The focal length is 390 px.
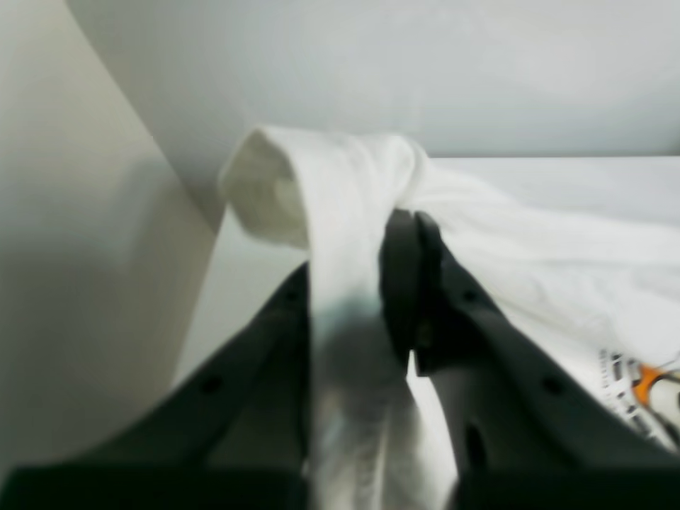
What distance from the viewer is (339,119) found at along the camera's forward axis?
0.537 meters

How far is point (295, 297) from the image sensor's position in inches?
3.71

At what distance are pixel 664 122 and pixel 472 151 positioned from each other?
0.243 meters

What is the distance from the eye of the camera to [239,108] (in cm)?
55.9

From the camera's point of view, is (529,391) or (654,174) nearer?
(529,391)

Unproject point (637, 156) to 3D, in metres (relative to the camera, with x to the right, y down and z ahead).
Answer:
(0.409, -0.137, 0.482)

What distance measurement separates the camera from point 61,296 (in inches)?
20.72

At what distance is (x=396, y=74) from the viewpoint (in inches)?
18.57

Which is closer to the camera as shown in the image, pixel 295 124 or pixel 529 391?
pixel 529 391

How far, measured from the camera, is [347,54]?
1.528 feet

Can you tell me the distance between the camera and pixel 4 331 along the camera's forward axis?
0.464 m

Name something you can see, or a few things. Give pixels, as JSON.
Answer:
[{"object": "t-shirt", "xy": [324, 184]}]

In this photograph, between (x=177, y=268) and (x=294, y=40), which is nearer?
(x=294, y=40)

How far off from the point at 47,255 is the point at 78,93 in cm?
20.9

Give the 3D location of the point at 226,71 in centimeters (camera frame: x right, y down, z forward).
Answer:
(-14.4, -23.6, 52.0)

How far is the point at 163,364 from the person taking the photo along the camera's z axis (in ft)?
2.280

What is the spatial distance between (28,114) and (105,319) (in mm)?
274

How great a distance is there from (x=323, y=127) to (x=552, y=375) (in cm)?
53.5
